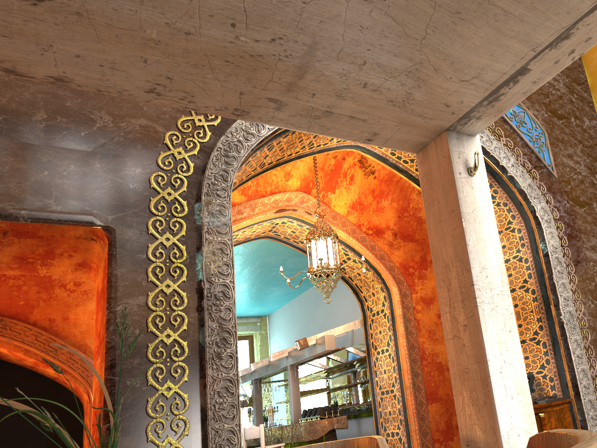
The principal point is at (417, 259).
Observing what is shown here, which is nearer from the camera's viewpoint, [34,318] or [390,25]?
[390,25]

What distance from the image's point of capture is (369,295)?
8.97m

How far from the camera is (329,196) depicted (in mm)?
8072

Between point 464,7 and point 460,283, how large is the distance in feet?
3.56

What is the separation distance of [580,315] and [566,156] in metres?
2.30

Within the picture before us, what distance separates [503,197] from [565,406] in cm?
254

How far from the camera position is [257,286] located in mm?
11646

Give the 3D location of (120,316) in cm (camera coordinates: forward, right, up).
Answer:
(320, -191, -37)

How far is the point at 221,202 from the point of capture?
12.2 ft

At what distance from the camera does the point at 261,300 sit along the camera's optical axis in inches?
511

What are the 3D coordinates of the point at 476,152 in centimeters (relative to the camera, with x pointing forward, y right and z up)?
(229, 26, 49)

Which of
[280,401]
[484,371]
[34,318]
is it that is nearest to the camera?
[484,371]

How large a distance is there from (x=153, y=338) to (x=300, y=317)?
9.90 m

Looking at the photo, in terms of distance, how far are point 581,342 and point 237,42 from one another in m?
5.02

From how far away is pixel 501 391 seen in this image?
202 centimetres

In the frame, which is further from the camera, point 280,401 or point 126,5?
point 280,401

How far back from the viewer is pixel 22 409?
45.5 inches

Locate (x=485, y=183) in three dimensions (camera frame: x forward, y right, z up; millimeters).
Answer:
(2362, 316, 362)

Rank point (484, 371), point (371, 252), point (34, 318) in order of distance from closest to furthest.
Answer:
1. point (484, 371)
2. point (34, 318)
3. point (371, 252)

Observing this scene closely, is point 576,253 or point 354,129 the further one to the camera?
point 576,253

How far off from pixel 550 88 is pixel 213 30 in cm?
641

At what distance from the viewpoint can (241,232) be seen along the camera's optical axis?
7552 mm

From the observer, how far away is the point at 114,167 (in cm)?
345
